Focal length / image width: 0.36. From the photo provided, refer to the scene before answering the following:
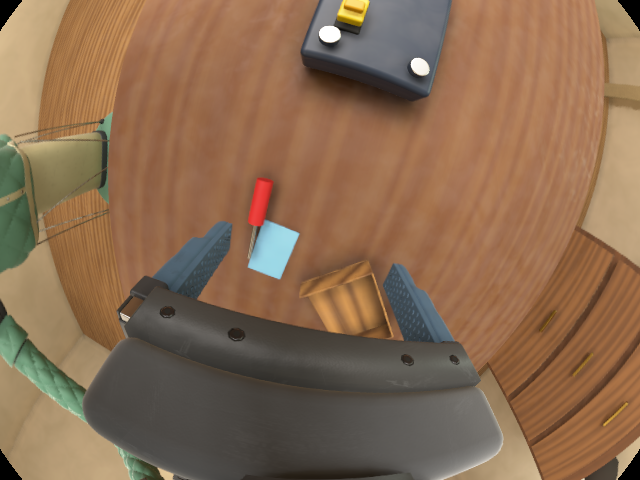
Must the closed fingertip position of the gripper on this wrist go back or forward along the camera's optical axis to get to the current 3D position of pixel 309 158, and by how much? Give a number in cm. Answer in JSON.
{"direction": "forward", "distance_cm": 12.6}

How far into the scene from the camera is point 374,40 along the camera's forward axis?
17.3 centimetres

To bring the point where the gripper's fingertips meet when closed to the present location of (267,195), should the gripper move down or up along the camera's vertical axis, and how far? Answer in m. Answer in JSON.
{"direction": "up", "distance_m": 0.067}

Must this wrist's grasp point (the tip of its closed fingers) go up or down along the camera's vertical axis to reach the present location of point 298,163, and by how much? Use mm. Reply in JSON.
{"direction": "up", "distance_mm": 108}

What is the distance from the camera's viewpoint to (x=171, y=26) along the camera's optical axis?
180 mm

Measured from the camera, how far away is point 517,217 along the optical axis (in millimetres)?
312

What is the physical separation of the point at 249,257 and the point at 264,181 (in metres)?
0.12

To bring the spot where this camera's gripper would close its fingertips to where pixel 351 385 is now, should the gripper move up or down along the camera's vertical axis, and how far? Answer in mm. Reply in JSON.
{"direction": "down", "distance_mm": 25}

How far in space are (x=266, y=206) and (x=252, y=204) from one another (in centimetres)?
1.8

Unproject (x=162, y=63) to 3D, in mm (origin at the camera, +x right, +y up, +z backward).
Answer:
(-227, 254, -206)

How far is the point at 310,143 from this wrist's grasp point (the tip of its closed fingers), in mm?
177

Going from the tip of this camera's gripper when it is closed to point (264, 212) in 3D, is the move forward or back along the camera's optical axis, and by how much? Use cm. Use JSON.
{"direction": "forward", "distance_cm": 13.9}

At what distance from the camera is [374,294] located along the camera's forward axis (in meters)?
0.36

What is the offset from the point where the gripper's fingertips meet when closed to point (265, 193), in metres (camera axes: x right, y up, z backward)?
(-0.062, 0.069, -0.124)

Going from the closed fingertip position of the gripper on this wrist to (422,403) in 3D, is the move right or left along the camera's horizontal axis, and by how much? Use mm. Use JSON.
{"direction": "right", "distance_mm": 32}

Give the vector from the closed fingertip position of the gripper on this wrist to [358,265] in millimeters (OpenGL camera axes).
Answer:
(62, -26, -181)

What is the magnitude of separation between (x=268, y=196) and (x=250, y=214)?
3.4 cm

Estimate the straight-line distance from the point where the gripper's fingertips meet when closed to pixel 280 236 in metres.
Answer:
0.18

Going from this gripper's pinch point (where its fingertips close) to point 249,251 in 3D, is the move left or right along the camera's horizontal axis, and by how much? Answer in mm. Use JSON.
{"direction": "left", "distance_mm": 95}

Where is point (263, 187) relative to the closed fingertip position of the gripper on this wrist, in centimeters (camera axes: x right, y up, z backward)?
(-6.4, 7.5, -12.0)
